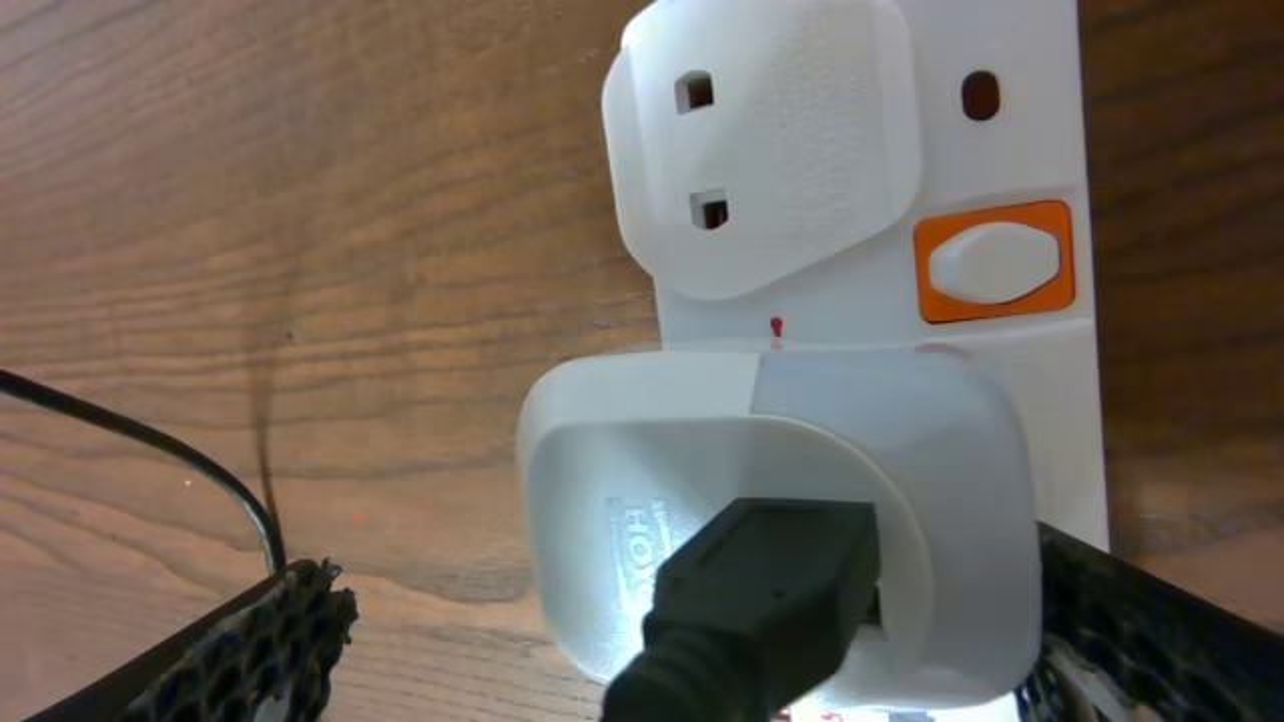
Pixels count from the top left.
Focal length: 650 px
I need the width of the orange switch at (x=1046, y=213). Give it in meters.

~0.015 m

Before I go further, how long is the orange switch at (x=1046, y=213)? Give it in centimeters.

~2.1 cm

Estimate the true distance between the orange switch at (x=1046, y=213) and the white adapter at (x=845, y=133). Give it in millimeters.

~30 mm

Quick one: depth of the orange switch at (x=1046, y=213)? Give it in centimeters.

~9.1 cm

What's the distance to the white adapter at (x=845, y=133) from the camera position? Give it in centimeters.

~9.3 cm

